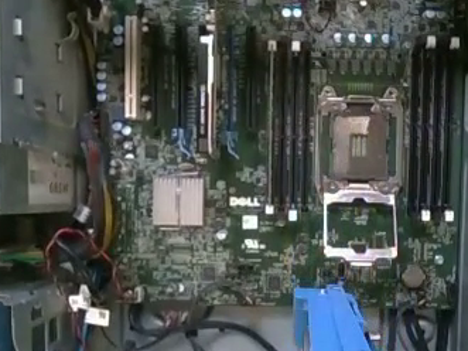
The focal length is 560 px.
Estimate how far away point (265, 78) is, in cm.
49.2
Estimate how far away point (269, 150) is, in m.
0.496
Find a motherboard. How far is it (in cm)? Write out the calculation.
Position in the image: (284, 116)
Opposite edges: (108, 134), (462, 137)
Span in the image = √((462 - 108)² + (137 - 134)²) = 354 px
Physical span ≈ 31.2 cm
Distance = focal length · physical span / span in the image = 560 · 31.2 / 354 = 49.4 cm
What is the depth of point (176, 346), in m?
0.521
